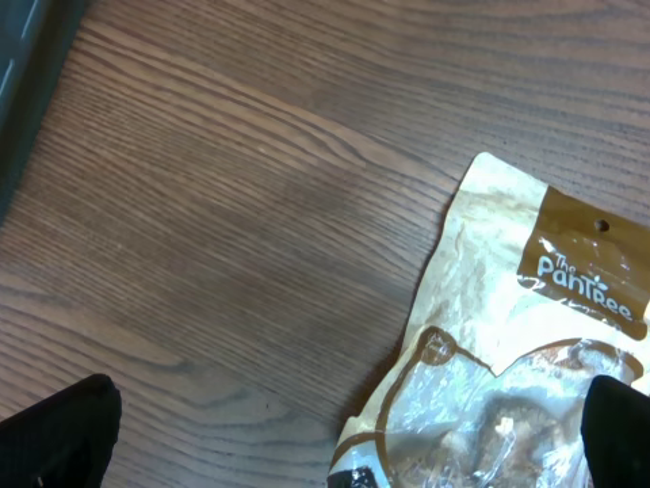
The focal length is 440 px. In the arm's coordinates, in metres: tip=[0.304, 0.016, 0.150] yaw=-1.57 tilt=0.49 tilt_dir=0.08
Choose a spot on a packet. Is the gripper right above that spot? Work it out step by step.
Packet: pixel (565, 298)
Where the gripper would land: (354, 313)
Error right in the image ≈ 0.105 m
Error up in the image ≈ 0.013 m
Image right, in the arm's axes = (cos(yaw), sin(yaw)) = (cos(-1.57), sin(-1.57)) = (0.001, -1.000)
Image up, in the arm's axes = (-sin(yaw), cos(yaw)) = (1.000, 0.001)
Move = error right · image right + error up · image up = 0.105 · (0.001, -1.000) + 0.013 · (1.000, 0.001) = (0.013, -0.105) m
New position = tip + move = (0.304, 0.016) + (0.013, -0.105) = (0.317, -0.089) m
Length of the move = √(0.013² + (-0.105)²) = 0.106 m
Lined up (within 0.02 m)? 0.106 ≥ 0.02, so no
